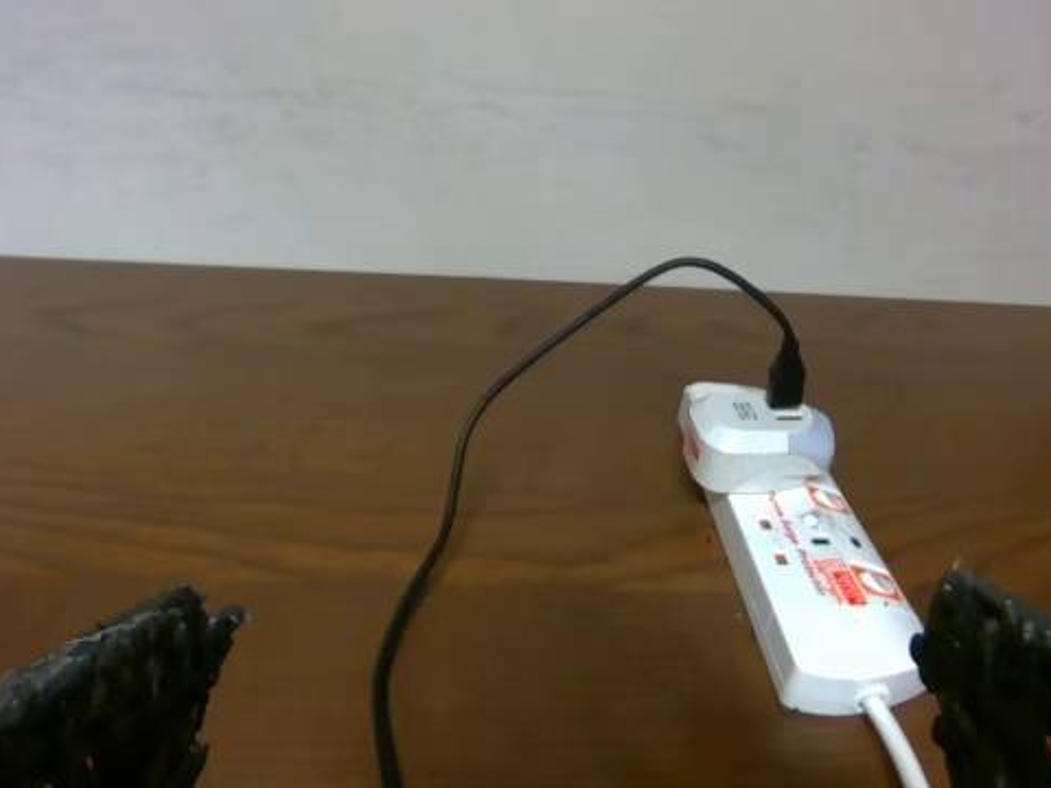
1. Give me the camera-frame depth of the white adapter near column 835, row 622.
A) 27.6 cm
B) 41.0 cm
A
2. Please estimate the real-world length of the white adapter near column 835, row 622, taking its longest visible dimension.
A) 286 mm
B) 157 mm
B
